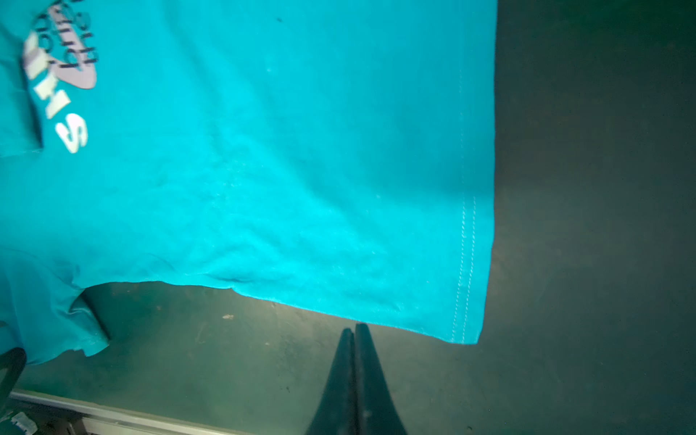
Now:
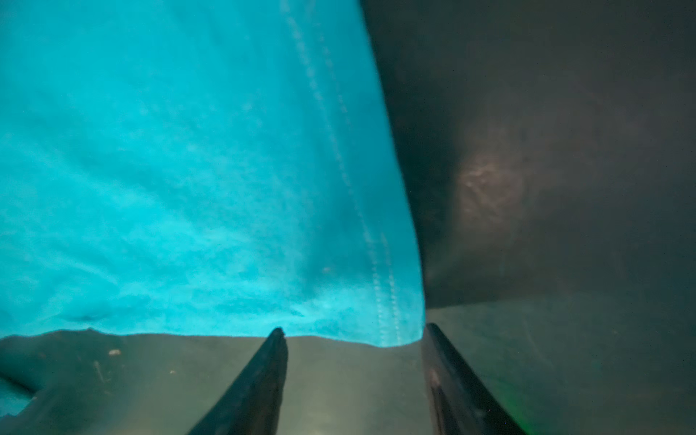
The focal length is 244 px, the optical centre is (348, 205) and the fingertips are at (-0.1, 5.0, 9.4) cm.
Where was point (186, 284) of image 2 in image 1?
[330, 271]
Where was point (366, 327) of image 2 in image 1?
[442, 326]
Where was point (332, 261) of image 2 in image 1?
[433, 278]
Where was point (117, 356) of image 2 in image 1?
[227, 321]
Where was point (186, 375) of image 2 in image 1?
[277, 349]
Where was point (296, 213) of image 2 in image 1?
[424, 244]
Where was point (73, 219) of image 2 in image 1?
[274, 213]
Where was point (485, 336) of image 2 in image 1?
[520, 352]
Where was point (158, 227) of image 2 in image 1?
[331, 232]
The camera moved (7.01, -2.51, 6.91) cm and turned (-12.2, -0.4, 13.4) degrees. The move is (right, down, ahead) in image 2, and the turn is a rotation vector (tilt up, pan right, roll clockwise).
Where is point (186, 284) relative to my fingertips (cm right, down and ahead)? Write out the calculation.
In image 1: (330, 271)
Lens distortion: small
Corrected for the turn = (330, 271) rotated by (12.2, 0.4, -13.4) degrees = (342, 220)
Shift in x = 342 - 186 = 156 px
Pixels from centre = 342 - 348 = -6 px
Depth = (focal length * move right - pixels from centre * move ahead) / shift = (244 * 7.01 - (-6) * 6.91) / 156 = (1710.44 - (-41.46)) / 156 = 1751.9 / 156 = 11.2 cm
Right of the camera ~ -7.4 cm
Down from the camera ~ 3.4 cm
From the fingertips = (right, down, depth) - fingertips = (-7.4, 3.4, 11.2) - (-0.1, 5.0, 9.4) = (-7.3, -1.6, 1.8) cm
Between the fingers? no
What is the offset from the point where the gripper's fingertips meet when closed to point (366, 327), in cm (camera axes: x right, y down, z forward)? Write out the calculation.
In image 1: (442, 326)
Lens distortion: small
Corrected for the turn = (442, 326) rotated by (12.2, 0.4, -13.4) degrees = (456, 244)
Shift in x = 456 - 366 = 90 px
Pixels from centre = 456 - 348 = 108 px
Depth = (focal length * move right - pixels from centre * move ahead) / shift = (244 * 7.01 - 108 * 6.91) / 90 = (1710.44 - 746.28) / 90 = 964.16 / 90 = 10.7 cm
Right of the camera ~ 0.8 cm
Down from the camera ~ 5.0 cm
From the fingertips = (right, down, depth) - fingertips = (0.8, 5.0, 10.7) - (-0.1, 5.0, 9.4) = (0.9, 0.0, 1.3) cm
Between the fingers? maybe
